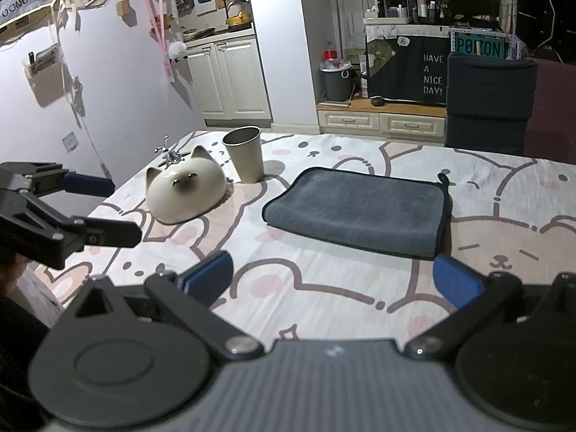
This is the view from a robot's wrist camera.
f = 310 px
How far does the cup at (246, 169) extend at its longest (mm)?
The longest visible dimension of the cup at (246, 169) is 123 mm.

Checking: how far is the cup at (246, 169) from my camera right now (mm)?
Looking through the camera, the cup at (246, 169) is about 633 mm away.

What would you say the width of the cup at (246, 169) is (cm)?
To grasp the cup at (246, 169), the gripper must open about 6.6 cm.

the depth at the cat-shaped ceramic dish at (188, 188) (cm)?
The cat-shaped ceramic dish at (188, 188) lies at roughly 54.8 cm from the camera.

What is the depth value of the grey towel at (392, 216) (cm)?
The grey towel at (392, 216) is at a depth of 50.6 cm.

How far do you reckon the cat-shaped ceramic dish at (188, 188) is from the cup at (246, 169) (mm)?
The Euclidean distance from the cat-shaped ceramic dish at (188, 188) to the cup at (246, 169) measures 133 mm.

